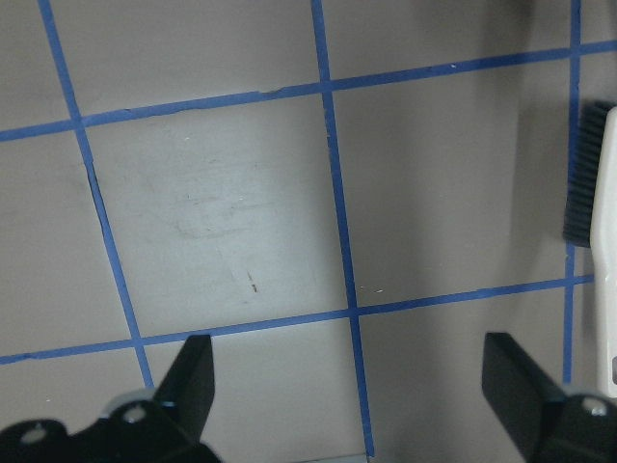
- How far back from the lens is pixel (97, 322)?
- 484 mm
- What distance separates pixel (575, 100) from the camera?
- 440 mm
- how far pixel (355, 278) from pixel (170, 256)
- 195 mm
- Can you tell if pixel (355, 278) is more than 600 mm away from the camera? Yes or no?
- no
